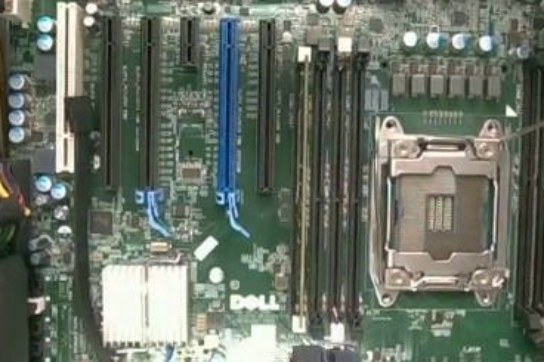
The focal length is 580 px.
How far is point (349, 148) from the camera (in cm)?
31.4
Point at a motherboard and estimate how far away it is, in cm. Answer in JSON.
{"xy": [318, 176], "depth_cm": 31.1}
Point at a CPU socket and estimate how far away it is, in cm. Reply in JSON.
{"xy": [439, 214], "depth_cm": 31.6}
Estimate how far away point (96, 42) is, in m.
0.305
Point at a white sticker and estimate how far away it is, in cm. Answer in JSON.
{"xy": [209, 244], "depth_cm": 31.3}
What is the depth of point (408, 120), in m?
0.316
